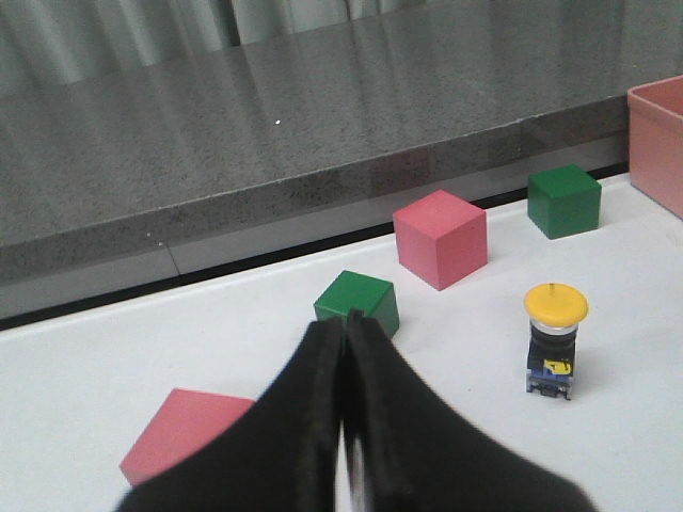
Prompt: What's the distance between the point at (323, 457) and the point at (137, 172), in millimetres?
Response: 576 millimetres.

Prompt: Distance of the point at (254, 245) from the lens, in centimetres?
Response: 55.9 centimetres.

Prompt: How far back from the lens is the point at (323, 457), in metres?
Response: 0.073 metres.

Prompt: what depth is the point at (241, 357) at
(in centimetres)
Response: 45.7 centimetres.

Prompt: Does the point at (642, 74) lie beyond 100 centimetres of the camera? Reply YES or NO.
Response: NO.

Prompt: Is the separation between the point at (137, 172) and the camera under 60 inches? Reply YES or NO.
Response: YES.

